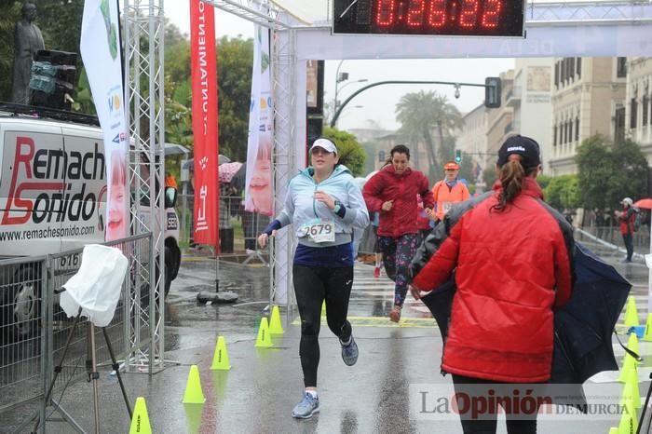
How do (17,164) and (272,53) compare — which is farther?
(272,53)

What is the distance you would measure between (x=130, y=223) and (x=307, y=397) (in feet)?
8.60

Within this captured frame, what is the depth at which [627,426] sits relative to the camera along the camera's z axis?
5.94 m

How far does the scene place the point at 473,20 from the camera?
432 inches

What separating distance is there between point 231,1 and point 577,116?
63.6 metres

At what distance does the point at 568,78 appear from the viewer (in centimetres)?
7412

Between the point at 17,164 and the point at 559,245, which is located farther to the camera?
the point at 17,164

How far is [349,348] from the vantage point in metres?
7.64

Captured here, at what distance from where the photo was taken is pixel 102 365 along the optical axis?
6.80 meters

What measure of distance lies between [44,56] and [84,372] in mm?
8181

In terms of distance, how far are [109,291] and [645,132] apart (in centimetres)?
4903

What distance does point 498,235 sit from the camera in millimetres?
4355

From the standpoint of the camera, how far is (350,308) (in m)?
13.3

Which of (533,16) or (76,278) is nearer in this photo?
(76,278)

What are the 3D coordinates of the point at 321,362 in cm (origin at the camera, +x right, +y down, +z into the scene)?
(-4, 137, 902)

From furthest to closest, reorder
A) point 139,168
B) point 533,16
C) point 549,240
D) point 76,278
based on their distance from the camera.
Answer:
point 533,16
point 139,168
point 76,278
point 549,240

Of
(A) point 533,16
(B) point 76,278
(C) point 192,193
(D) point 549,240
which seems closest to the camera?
(D) point 549,240

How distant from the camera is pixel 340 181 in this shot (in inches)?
285

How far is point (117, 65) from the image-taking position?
788 cm

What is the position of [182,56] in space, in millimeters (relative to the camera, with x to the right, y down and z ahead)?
(-8170, -9122, 54500)

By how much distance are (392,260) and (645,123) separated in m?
43.8

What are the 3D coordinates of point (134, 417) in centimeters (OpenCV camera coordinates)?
(-122, 128, 612)

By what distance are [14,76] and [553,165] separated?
68.4m
